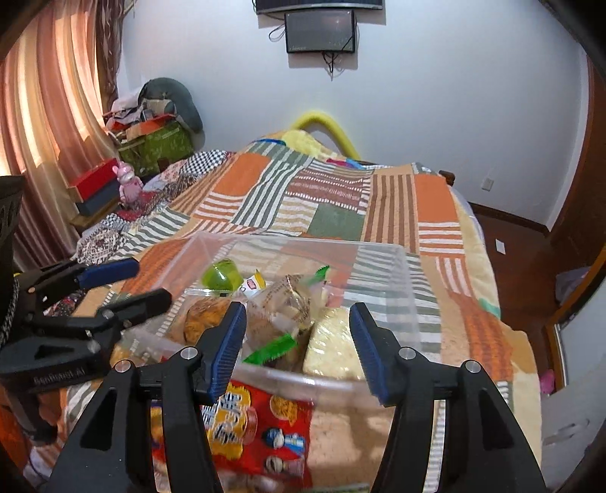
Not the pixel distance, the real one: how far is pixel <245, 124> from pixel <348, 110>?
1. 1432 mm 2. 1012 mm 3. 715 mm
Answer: 3.
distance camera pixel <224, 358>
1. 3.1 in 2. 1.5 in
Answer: 1.
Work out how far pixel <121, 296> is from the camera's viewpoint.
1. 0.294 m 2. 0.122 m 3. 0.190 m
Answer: 1.
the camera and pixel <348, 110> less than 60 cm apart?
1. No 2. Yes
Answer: 1.
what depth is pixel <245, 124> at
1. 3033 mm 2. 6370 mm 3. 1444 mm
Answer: 3.
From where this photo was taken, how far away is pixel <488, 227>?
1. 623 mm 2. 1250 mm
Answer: 2.
